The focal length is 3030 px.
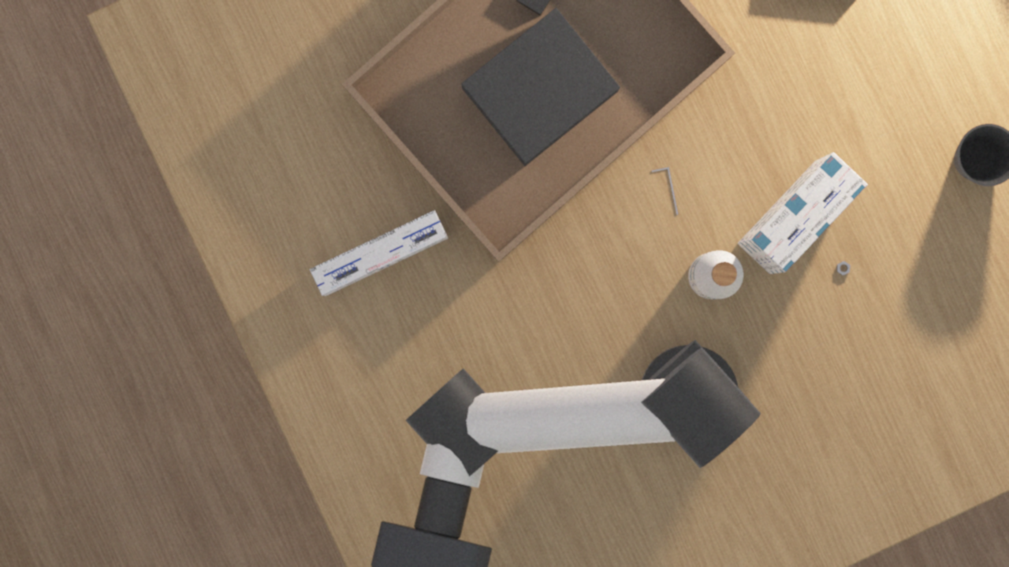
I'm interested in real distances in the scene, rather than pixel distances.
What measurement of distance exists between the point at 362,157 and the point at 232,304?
25.2 centimetres

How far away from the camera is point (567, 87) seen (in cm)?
382.1

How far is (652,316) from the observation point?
3.917m

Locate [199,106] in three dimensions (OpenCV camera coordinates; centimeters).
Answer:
(-39.4, -22.9, 391.9)

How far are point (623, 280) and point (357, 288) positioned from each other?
343 mm

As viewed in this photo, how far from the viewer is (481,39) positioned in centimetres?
391.7

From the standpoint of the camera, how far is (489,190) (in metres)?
3.915

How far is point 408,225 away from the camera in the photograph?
150.80 inches

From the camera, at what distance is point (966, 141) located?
3897 mm

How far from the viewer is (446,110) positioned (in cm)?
391.6

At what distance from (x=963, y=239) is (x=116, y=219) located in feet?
4.539

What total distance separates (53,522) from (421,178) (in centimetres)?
104.4

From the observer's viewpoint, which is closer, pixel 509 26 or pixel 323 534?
pixel 509 26

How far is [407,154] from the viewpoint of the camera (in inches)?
151.31

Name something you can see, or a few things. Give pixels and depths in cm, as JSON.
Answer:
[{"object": "box", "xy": [378, 253], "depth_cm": 383.0}, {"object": "cup", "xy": [984, 155], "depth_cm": 391.5}]

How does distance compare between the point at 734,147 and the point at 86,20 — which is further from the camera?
the point at 86,20

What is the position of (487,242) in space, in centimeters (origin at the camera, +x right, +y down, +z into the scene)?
(-2.1, -5.1, 384.2)

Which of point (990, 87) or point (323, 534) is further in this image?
point (323, 534)
